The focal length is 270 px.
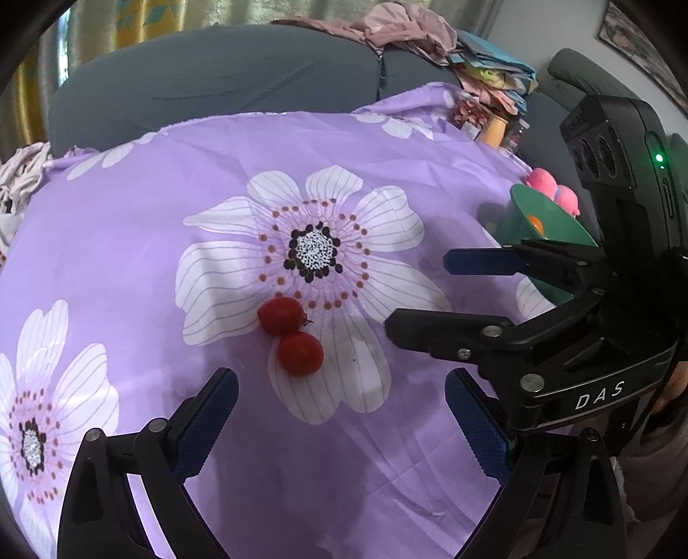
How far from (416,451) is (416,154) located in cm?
42.9

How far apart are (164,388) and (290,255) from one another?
0.439 feet

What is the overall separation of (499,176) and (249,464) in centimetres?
56.6

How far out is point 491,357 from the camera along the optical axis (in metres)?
0.075

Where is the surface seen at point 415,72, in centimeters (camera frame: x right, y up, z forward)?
(18.3, 56.5, 47.7)

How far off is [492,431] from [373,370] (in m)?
0.118

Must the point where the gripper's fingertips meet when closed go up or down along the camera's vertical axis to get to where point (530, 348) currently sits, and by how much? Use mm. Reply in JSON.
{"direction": "up", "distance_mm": 18}

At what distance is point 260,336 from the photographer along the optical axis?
0.165 metres

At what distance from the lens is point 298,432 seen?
0.137 metres

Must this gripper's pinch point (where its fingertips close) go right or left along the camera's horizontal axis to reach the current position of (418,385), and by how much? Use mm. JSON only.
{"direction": "right", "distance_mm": 55}

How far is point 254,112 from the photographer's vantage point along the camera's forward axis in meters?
0.415

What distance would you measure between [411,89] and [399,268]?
57.7 centimetres

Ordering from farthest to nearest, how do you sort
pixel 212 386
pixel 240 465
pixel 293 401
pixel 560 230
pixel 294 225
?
pixel 560 230 → pixel 294 225 → pixel 293 401 → pixel 240 465 → pixel 212 386

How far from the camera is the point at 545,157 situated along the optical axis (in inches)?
22.64

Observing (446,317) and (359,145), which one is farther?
(359,145)

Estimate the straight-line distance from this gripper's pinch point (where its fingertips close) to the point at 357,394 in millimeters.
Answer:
50

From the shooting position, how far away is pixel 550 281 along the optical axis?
0.123 metres

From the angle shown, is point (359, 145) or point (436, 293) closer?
point (436, 293)

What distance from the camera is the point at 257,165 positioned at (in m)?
0.279

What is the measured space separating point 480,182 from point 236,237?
16.47 inches

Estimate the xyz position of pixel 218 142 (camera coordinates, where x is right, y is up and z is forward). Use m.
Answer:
(-0.179, 0.219, 0.305)

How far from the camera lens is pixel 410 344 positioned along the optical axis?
0.108m

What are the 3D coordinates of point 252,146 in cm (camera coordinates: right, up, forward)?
(-12.5, 20.4, 30.9)

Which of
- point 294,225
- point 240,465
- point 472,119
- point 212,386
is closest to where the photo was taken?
point 212,386

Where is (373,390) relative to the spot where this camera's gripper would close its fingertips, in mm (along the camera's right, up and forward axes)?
(21, -31, 41)

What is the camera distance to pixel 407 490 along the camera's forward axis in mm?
129

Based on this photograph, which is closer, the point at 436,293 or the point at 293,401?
the point at 293,401
